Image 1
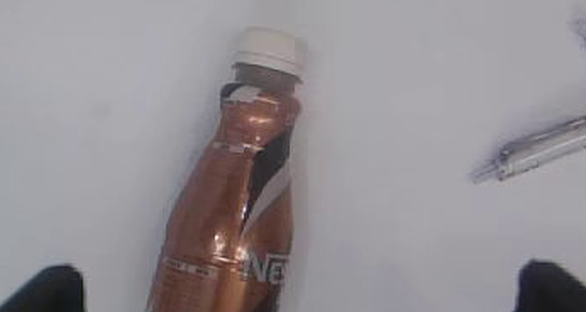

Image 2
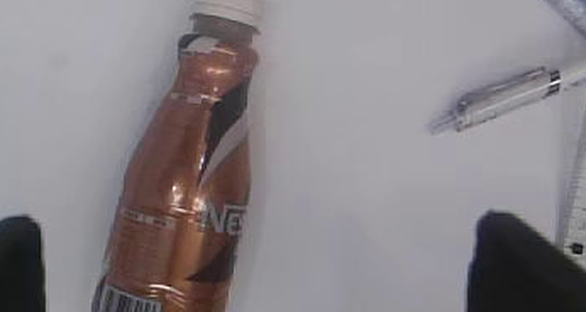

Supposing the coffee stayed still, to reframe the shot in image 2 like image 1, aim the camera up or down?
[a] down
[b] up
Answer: [b]
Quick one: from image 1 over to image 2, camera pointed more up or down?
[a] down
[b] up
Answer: [a]
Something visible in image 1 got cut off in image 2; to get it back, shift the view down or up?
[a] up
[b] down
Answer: [a]
